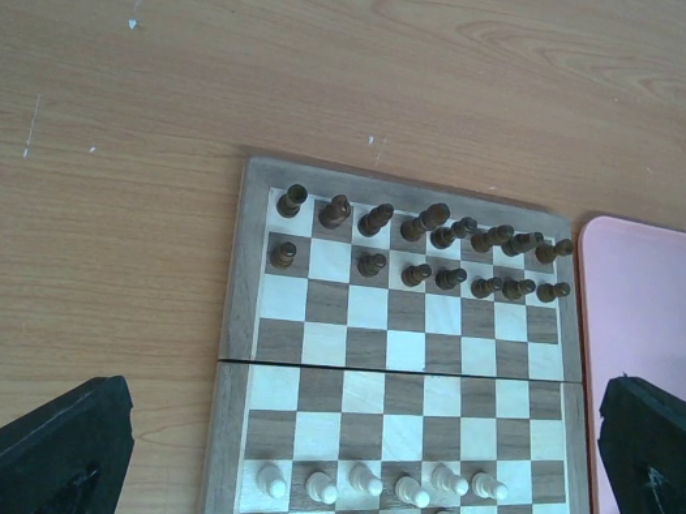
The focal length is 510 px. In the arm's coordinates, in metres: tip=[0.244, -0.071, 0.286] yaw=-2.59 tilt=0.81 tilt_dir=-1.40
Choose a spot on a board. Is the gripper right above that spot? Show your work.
Board: pixel (313, 328)
Where the gripper would land: (222, 391)
Gap right in the image: about 0.057 m
Gap up in the image: about 0.041 m
Image right, in the arm's axes = (cos(yaw), sin(yaw)) = (cos(-2.59), sin(-2.59)) = (-0.852, -0.524)
Image up, in the arm's axes = (-sin(yaw), cos(yaw)) = (0.524, -0.852)
Move = gap right * image right + gap up * image up = 0.057 * (-0.852, -0.524) + 0.041 * (0.524, -0.852) = (-0.027, -0.065) m
Target = tip + move = (0.244, -0.071) + (-0.027, -0.065) = (0.217, -0.136) m
Distance to move = sqrt((-0.027)^2 + (-0.065)^2) = 0.070 m
Lined up (within 0.02 m)? 0.070 >= 0.02, so no
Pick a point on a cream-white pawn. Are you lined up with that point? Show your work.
Cream-white pawn: pixel (410, 491)
Where the gripper would land: (222, 391)
Gap right in the image: about 0.124 m
Gap up in the image: about -0.063 m
Image right, in the arm's axes = (cos(yaw), sin(yaw)) = (cos(-2.59), sin(-2.59)) = (-0.852, -0.524)
Image up, in the arm's axes = (-sin(yaw), cos(yaw)) = (0.524, -0.852)
Move = gap right * image right + gap up * image up = 0.124 * (-0.852, -0.524) + (-0.063) * (0.524, -0.852) = (-0.139, -0.011) m
Target = tip + move = (0.244, -0.071) + (-0.139, -0.011) = (0.105, -0.082) m
Distance to move = sqrt((-0.139)^2 + (-0.011)^2) = 0.139 m
Lined up (within 0.02 m)? 0.139 >= 0.02, so no
